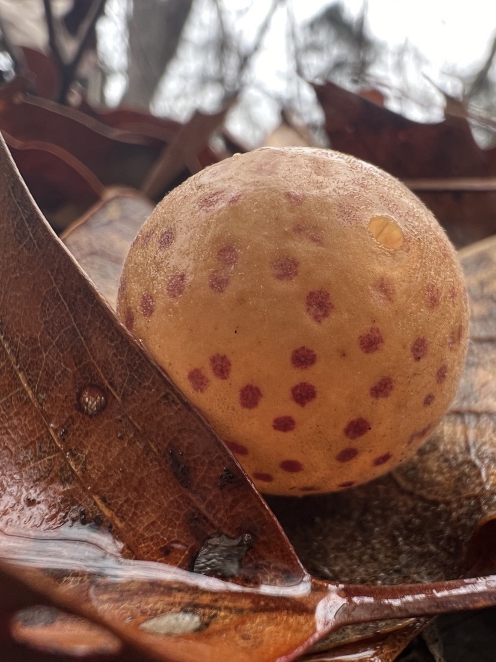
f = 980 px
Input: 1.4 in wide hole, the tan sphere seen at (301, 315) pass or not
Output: yes
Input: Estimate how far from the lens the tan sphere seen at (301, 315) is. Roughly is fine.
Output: 2 in
